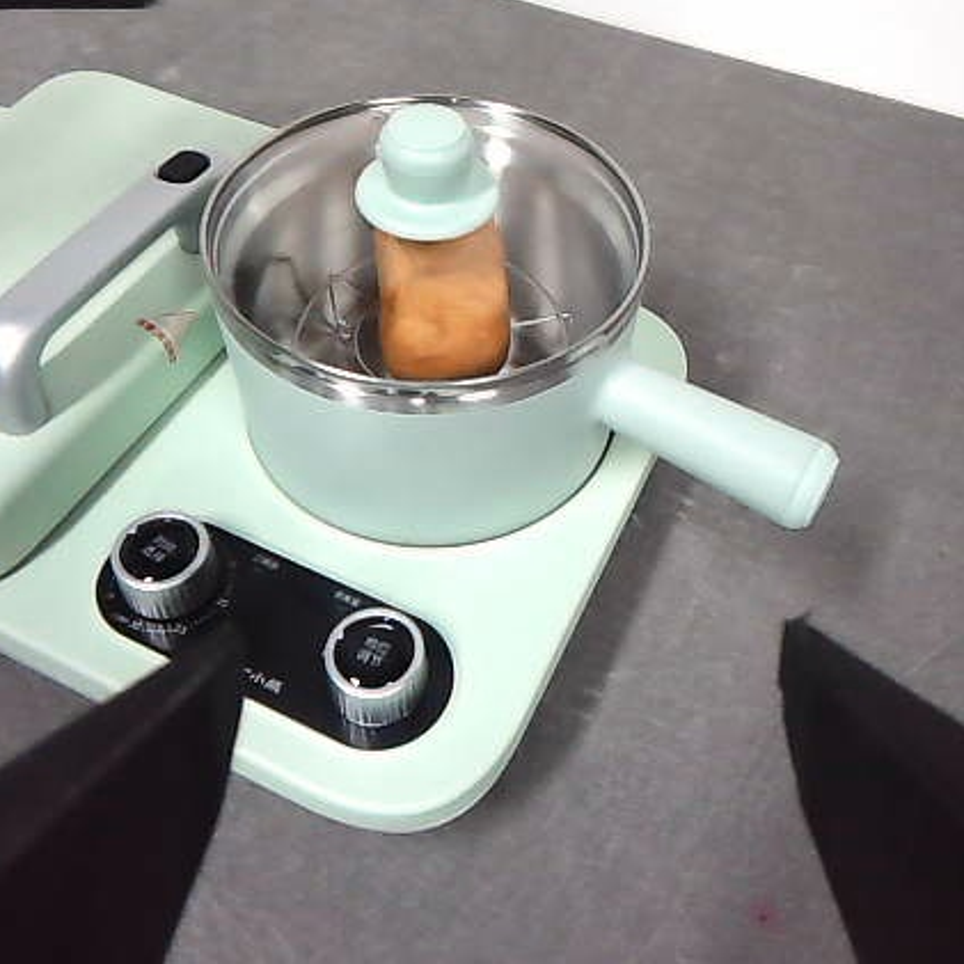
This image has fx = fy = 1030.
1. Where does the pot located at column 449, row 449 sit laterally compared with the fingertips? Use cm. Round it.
left 2
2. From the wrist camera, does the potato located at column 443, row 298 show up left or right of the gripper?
left
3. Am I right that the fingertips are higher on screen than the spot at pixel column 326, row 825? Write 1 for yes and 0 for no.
1
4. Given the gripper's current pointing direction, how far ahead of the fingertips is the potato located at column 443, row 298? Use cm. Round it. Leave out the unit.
25
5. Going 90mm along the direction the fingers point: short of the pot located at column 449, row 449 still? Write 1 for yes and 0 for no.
1
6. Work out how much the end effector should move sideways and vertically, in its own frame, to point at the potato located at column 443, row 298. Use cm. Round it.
left 2 and down 2
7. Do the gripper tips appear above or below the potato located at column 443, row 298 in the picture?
below
